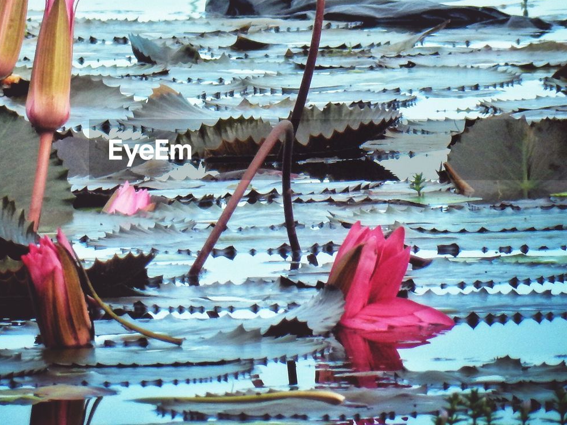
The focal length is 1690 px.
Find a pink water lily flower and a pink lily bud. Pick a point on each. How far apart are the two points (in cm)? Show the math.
Pink water lily flower: pixel (380, 284), depth ≈ 114.3 cm
Pink lily bud: pixel (52, 62), depth ≈ 117.2 cm
Gap across the image ≈ 27.1 cm
Depth gap = 117.2 - 114.3 = 2.9 cm
Straight-line distance = sqrt(gap across the image^2 + depth gap^2) = sqrt(27.1^2 + 2.9^2) = 27.3 cm
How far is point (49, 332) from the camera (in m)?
1.065
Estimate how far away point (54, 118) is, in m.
1.195
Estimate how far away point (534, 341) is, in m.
1.107
